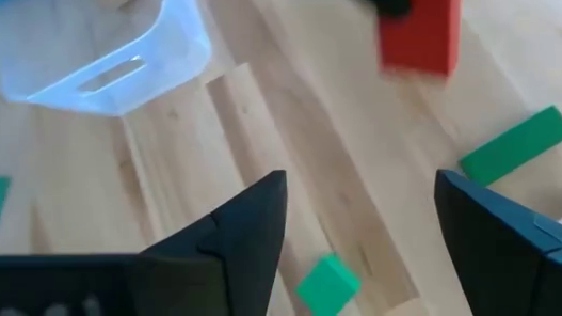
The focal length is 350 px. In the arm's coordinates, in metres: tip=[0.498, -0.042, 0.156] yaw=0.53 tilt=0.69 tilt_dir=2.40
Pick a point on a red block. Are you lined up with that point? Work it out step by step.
Red block: at (418, 36)
Going straight down, the gripper lands at: (395, 209)
Error right in the image ≈ 0.020 m
Error up in the image ≈ 0.052 m
Image right, in the arm's axes = (cos(yaw), sin(yaw)) = (cos(0.53), sin(0.53)) = (0.863, 0.506)
Image up, in the arm's axes = (-sin(yaw), cos(yaw)) = (-0.506, 0.863)
Move = error right × image right + error up × image up = 0.020 × (0.863, 0.506) + 0.052 × (-0.506, 0.863) = (-0.009, 0.055) m
Target = tip + move = (0.498, -0.042) + (-0.009, 0.055) = (0.489, 0.013) m
Length of the move = √((-0.009)² + 0.055²) = 0.056 m
Lined up (within 0.02 m)? 0.056 ≥ 0.02, so no
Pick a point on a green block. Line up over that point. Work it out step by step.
Green block: at (542, 132)
Going straight down, the gripper lands at: (395, 209)
Error right in the image ≈ 0.104 m
Error up in the image ≈ 0.050 m
Image right, in the arm's axes = (cos(yaw), sin(yaw)) = (cos(0.53), sin(0.53)) = (0.863, 0.506)
Image up, in the arm's axes = (-sin(yaw), cos(yaw)) = (-0.506, 0.863)
Move = error right × image right + error up × image up = 0.104 × (0.863, 0.506) + 0.050 × (-0.506, 0.863) = (0.064, 0.096) m
Target = tip + move = (0.498, -0.042) + (0.064, 0.096) = (0.562, 0.054) m
Length of the move = √(0.064² + 0.096²) = 0.115 m
Lined up to begin with (within 0.02 m)? 0.115 ≥ 0.02, so no
